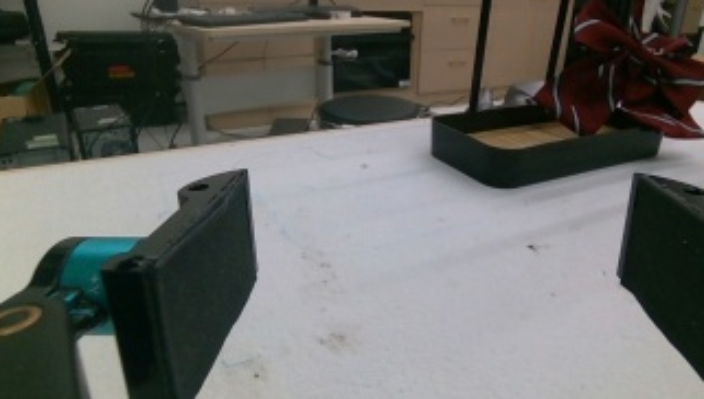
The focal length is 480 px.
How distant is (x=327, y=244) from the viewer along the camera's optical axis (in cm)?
26.6

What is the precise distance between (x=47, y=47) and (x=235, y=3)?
3.212 ft

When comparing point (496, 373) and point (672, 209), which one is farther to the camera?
point (496, 373)

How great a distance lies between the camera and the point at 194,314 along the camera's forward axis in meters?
0.074

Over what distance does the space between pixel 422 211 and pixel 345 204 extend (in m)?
0.050

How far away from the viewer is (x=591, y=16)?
0.392m

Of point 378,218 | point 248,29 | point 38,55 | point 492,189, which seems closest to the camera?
point 378,218

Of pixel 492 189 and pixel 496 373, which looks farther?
pixel 492 189

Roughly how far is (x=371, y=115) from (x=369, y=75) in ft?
5.164

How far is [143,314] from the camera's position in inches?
2.54

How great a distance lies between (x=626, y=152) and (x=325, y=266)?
0.282 m

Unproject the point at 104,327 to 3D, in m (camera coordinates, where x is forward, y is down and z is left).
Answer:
(0.075, 0.019, 0.037)

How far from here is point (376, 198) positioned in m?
0.321

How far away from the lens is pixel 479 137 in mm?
415

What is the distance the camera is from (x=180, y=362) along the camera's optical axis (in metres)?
0.070

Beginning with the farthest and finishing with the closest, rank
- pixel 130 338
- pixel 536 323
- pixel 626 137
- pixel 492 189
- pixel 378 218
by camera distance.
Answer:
pixel 626 137
pixel 492 189
pixel 378 218
pixel 536 323
pixel 130 338

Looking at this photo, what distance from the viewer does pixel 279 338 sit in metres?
0.199

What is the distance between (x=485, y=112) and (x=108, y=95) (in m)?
2.511

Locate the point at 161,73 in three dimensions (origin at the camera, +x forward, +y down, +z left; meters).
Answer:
(2.486, -0.648, 0.971)

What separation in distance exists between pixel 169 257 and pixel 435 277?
18.5cm

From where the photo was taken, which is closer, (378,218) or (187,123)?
(378,218)

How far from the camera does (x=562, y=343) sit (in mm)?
192

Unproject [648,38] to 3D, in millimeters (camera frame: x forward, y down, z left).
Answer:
(394, -143, -262)
